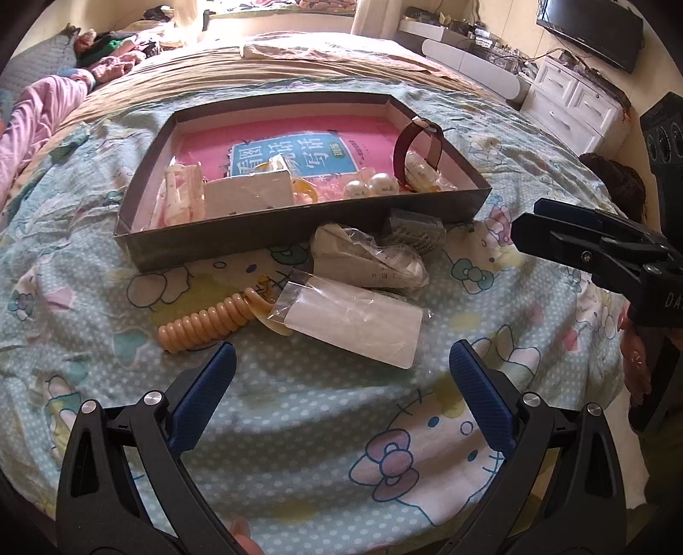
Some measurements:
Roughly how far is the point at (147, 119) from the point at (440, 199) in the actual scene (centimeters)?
about 46.7 centimeters
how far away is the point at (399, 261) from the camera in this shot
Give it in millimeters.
about 158 millimeters
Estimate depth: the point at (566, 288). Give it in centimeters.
about 18.5 centimeters
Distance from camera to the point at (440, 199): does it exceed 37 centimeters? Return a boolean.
false
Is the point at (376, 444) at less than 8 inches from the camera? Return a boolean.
true
